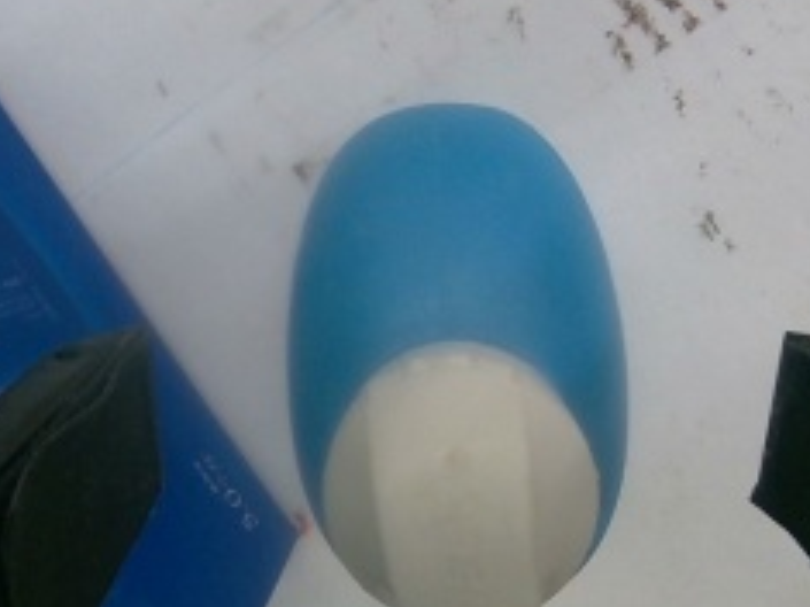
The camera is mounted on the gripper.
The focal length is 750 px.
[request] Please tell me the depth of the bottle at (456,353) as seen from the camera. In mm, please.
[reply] 91 mm
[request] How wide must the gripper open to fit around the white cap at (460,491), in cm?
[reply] 3.0 cm
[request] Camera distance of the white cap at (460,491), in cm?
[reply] 8.1 cm
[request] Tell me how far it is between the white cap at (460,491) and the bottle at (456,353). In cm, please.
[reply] 1.8 cm
